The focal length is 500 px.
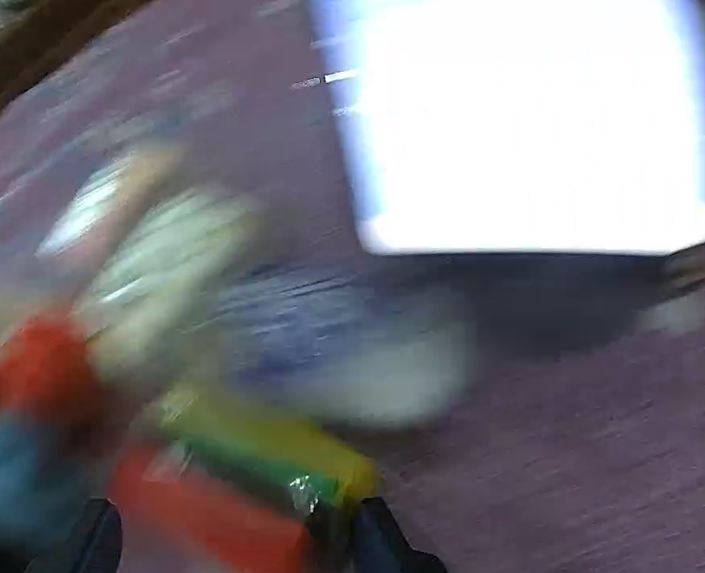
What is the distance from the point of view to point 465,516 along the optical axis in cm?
11.3

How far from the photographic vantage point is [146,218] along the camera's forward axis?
0.195 m

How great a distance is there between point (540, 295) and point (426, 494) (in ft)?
0.211

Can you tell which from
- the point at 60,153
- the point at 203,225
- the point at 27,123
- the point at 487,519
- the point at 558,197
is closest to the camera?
the point at 558,197

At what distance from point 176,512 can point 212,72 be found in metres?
0.276

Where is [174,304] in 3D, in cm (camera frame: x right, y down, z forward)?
(-6.0, 0.5, 16.3)

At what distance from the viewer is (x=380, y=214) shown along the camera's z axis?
0.311 feet

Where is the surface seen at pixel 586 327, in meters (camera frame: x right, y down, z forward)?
(0.066, 0.008, 0.128)

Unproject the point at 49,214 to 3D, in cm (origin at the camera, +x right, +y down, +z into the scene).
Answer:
(-19.9, -5.7, 29.1)

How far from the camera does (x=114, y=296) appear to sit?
0.576 feet

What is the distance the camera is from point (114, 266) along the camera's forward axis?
18.6 cm

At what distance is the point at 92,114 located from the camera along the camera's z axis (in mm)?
351

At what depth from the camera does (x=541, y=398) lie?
12.3 cm

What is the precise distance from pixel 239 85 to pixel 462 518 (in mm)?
255

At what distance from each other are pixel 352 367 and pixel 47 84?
21.69 inches

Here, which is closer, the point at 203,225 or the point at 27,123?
the point at 203,225

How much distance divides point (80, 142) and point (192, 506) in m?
0.318

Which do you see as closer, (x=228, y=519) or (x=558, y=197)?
(x=558, y=197)

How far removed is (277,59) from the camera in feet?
0.898

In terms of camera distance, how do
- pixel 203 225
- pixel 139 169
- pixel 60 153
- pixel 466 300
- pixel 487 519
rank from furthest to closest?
pixel 60 153
pixel 139 169
pixel 203 225
pixel 466 300
pixel 487 519

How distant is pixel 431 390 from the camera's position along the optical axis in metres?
0.135

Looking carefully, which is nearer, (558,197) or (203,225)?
(558,197)

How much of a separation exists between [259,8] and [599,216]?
1.138 ft
